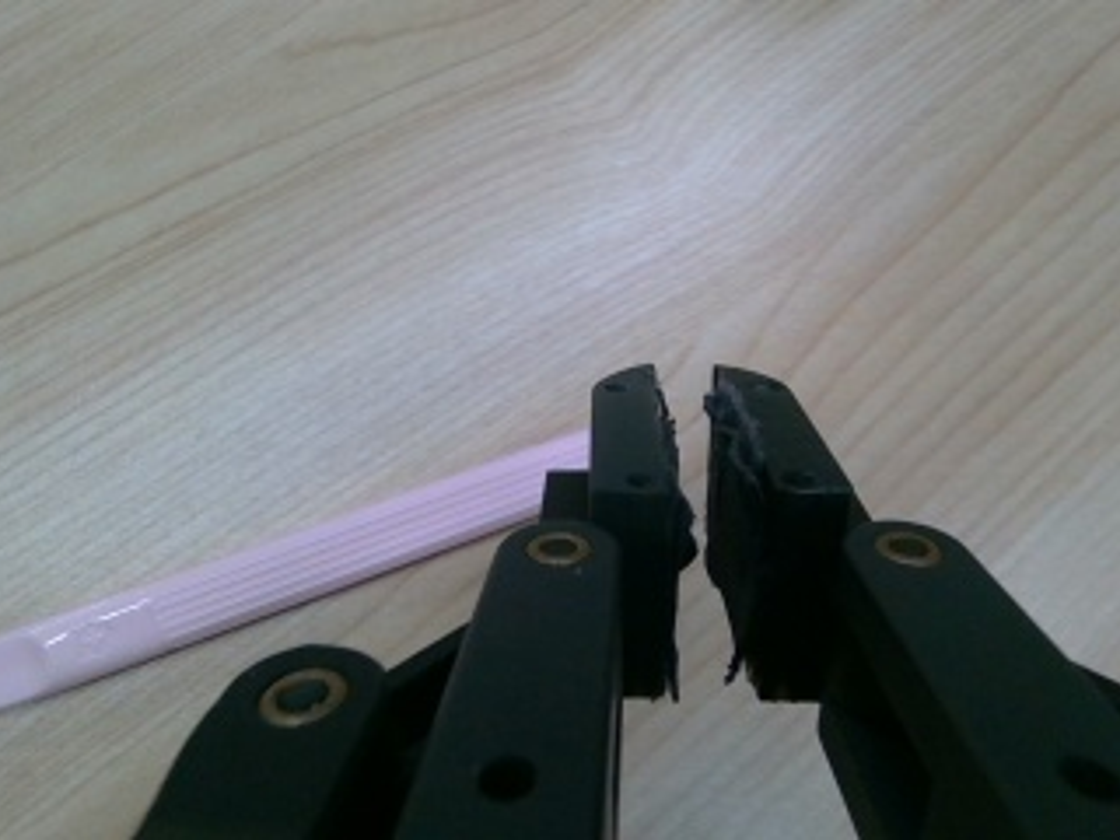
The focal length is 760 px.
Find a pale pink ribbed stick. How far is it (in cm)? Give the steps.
Location: (271, 579)
Edge pixels: (218, 561), (240, 624)
Size in pixels = sqrt((240 - 218)^2 + (624 - 561)^2) = 67 px
Actual size: about 1.2 cm
Distance = focal length * actual size / size in pixels = 760 * 1.2 / 67 = 13.6 cm
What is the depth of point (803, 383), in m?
0.16
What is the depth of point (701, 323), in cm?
15.7
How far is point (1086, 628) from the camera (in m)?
0.16
